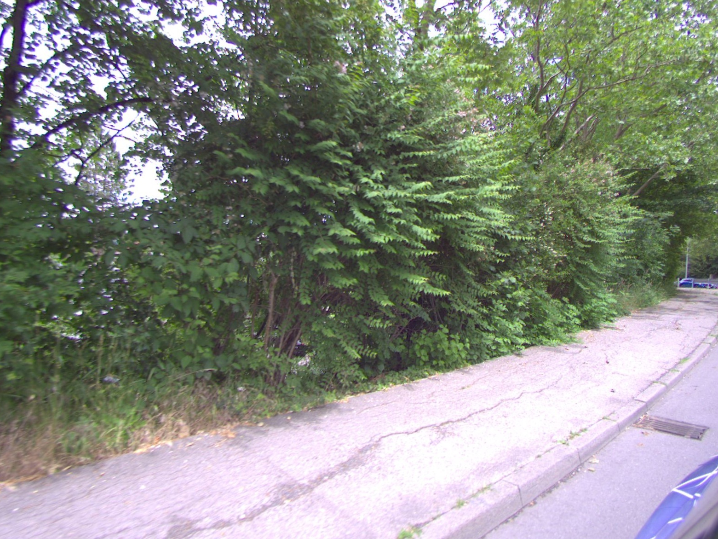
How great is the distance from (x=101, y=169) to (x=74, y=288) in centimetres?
541

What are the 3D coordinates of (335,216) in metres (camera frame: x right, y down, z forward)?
(-0.23, -0.49, 4.38)

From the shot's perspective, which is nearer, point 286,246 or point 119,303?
point 119,303

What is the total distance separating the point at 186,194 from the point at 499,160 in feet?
14.2

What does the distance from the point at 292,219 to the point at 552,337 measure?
19.4 ft

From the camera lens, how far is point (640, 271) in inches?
724

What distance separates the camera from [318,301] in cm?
515

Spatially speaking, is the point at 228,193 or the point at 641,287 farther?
the point at 641,287

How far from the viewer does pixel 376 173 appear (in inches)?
172

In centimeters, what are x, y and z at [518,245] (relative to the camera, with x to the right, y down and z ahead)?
(271, -40, 811)

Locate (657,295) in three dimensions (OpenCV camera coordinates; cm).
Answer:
(1108, 93, 1809)

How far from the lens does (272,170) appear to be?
429 cm

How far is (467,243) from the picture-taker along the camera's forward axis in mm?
5668

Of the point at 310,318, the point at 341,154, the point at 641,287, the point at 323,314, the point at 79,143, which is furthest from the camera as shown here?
the point at 641,287

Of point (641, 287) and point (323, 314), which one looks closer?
point (323, 314)

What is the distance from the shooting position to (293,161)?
14.2 feet

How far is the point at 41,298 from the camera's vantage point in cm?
325

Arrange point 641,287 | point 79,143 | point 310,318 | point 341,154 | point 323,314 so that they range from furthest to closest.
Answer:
point 641,287, point 79,143, point 323,314, point 310,318, point 341,154

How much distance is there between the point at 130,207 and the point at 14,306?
1282mm

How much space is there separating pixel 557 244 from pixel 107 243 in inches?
302

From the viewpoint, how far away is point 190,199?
4.17m

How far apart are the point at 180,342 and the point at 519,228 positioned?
31.8 ft

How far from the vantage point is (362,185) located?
14.4 ft
